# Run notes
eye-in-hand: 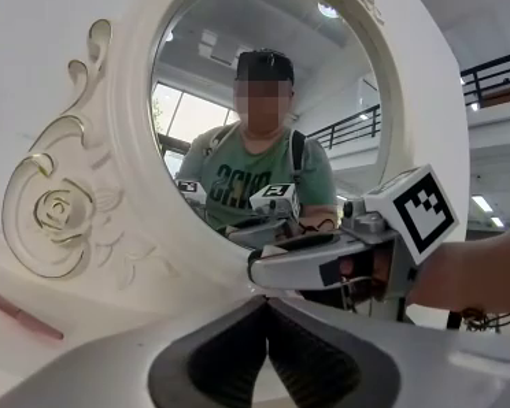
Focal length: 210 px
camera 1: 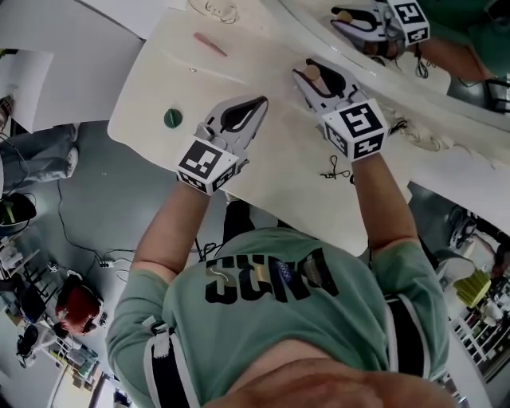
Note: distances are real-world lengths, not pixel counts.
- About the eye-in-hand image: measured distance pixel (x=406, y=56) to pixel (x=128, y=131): 0.670 meters.
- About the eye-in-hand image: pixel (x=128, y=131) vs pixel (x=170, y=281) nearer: Pixel (x=128, y=131).
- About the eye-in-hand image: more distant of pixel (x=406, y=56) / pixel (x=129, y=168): Pixel (x=406, y=56).
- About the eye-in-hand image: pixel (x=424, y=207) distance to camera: 0.158 meters.
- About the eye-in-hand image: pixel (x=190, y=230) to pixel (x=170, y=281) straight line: 0.065 meters.
